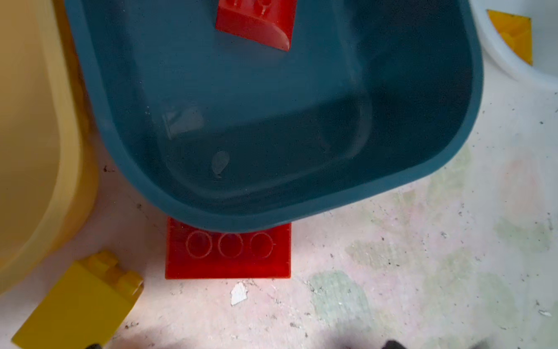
[request] What depth would a depth sensor at the camera report for pixel (x=418, y=3), in inches? Just the number.
[reply] 6.2
[request] How far back from the lens is pixel (x=285, y=104), in inches? Just the number.
[reply] 7.0
[request] camera-to-pixel (x=270, y=81) minus camera-to-pixel (x=169, y=301), in inches? Just the number.
[reply] 1.2
[request] Find the distance between pixel (x=66, y=74) and the camera. Give it in inches. Just the number.
[reply] 3.3
[request] Which of these two is further from the camera: pixel (x=492, y=171), pixel (x=102, y=260)?
[reply] pixel (x=492, y=171)
